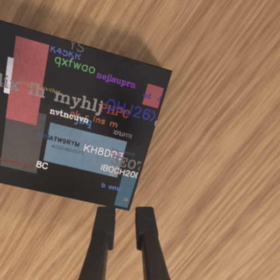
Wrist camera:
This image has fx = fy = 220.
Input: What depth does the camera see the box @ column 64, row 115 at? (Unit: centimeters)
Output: Its depth is about 16.4 centimeters.
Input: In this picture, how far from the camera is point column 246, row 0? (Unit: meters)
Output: Estimated at 0.181 meters.
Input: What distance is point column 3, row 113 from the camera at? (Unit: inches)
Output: It's about 6.3 inches away.
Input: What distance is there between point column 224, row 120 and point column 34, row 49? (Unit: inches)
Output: Roughly 6.6 inches in a straight line.
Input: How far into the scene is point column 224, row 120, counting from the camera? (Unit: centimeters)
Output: That's 20.7 centimeters.
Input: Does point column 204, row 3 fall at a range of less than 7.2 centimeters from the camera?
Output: No
